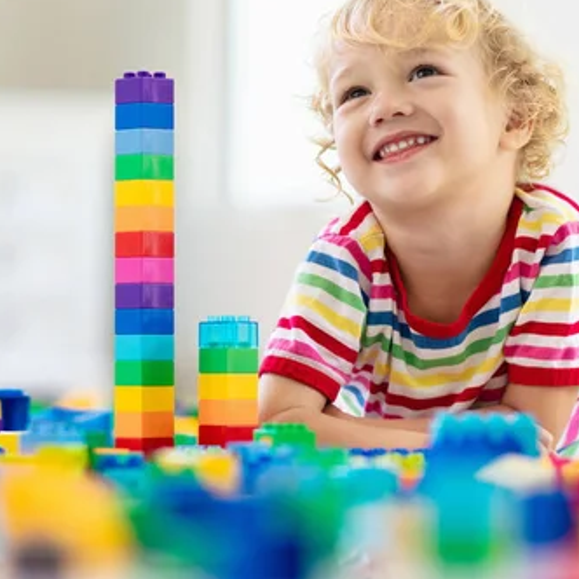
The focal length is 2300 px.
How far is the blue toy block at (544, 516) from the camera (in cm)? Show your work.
Edge pixels: (551, 487), (551, 544)
True span ≈ 2.9 cm
Apparent span = 544 - 487 = 57 px
Distance from the camera = focal length * true span / apparent span = 2300 * 2.9 / 57 = 117.0 cm
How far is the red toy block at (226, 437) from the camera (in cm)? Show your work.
Edge pixels: (197, 435), (252, 437)
True span ≈ 4.0 cm
Apparent span = sqrt((252 - 197)^2 + (437 - 435)^2) = 55 px
Distance from the camera = focal length * true span / apparent span = 2300 * 4.0 / 55 = 167.3 cm
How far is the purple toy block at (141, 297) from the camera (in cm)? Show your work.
Edge pixels: (114, 295), (174, 295)
True span ≈ 4.2 cm
Apparent span = 174 - 114 = 60 px
Distance from the camera = focal length * true span / apparent span = 2300 * 4.2 / 60 = 161.0 cm
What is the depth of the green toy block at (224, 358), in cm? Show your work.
Edge pixels: (198, 359), (258, 360)
True span ≈ 4.4 cm
Apparent span = sqrt((258 - 198)^2 + (360 - 359)^2) = 60 px
Distance from the camera = focal length * true span / apparent span = 2300 * 4.4 / 60 = 168.7 cm
